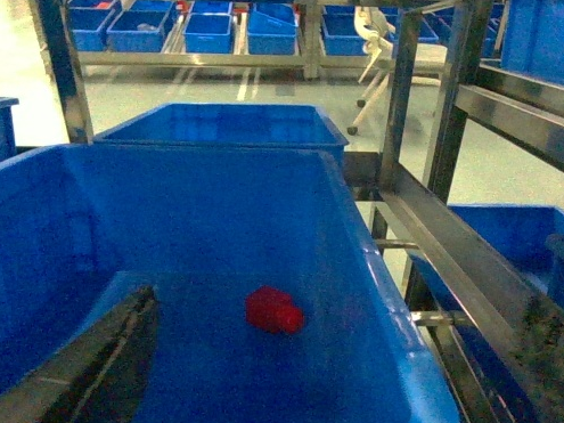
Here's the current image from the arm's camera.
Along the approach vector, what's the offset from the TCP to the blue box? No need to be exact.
About 30 millimetres.
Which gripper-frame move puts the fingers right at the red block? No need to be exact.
Left 38 millimetres, then down 256 millimetres, then forward 268 millimetres.
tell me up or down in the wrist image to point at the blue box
Down.
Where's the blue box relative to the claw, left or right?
Right.
